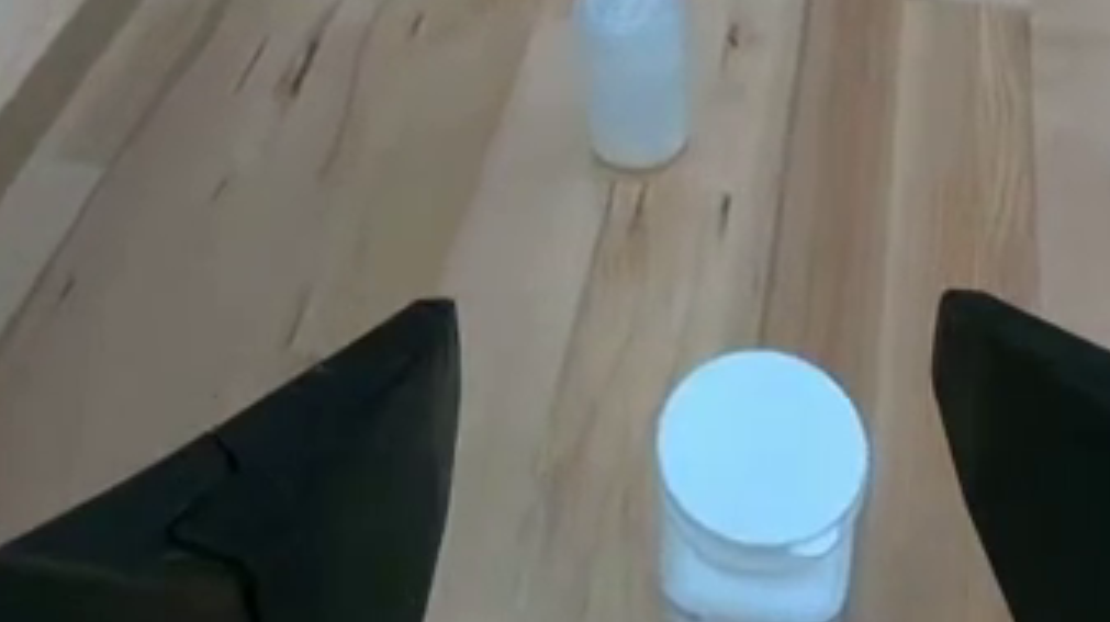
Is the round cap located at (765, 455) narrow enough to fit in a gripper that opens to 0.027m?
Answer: no
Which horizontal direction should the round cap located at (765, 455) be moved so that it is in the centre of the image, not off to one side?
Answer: left
